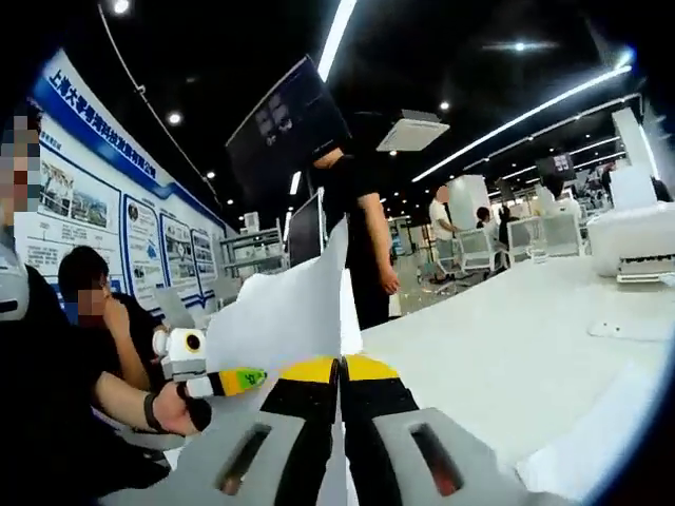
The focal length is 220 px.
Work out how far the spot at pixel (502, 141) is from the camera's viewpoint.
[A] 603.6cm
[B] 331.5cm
[B] 331.5cm
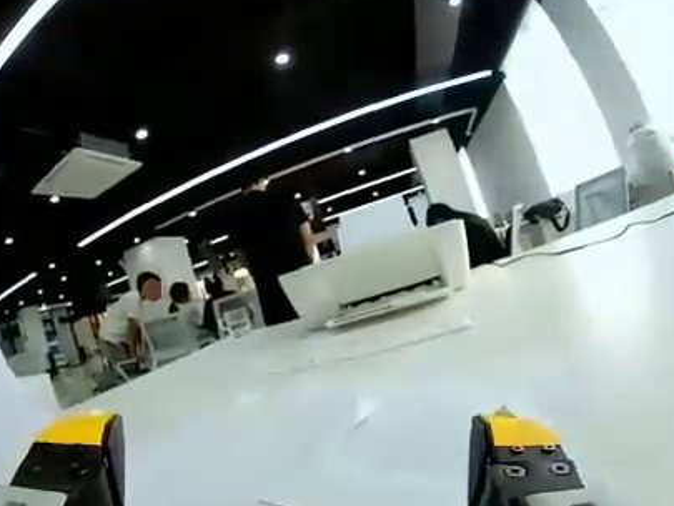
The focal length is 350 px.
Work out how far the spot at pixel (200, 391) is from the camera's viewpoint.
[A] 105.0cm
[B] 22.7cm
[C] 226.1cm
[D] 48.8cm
[D] 48.8cm
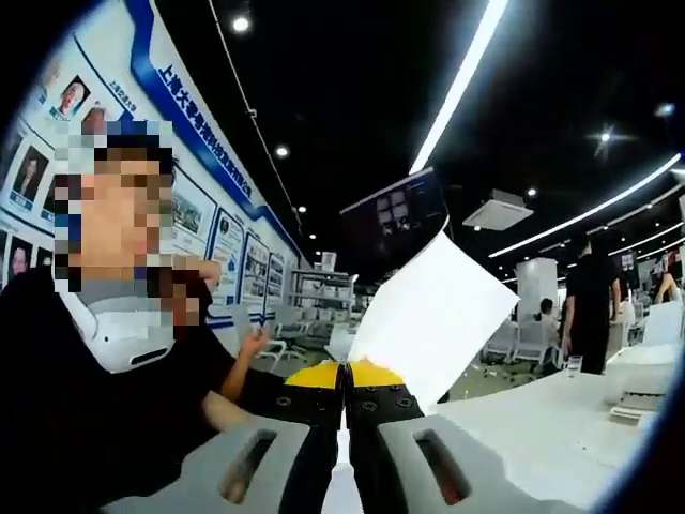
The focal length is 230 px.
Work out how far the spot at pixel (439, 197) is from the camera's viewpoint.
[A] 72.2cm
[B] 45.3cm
[A] 72.2cm
